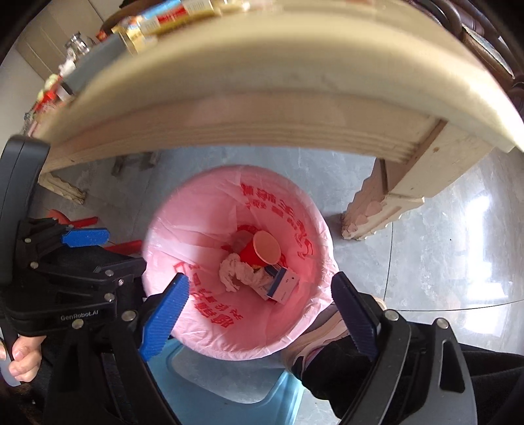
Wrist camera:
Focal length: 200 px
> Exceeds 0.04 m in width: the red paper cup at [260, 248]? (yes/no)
Yes.
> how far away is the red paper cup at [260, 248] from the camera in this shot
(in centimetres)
42.1 cm.
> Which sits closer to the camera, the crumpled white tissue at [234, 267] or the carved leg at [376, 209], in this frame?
The carved leg.
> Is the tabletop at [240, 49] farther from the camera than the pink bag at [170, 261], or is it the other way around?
The pink bag.
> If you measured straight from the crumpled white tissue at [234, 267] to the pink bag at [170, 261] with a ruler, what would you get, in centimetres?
17.2 cm.
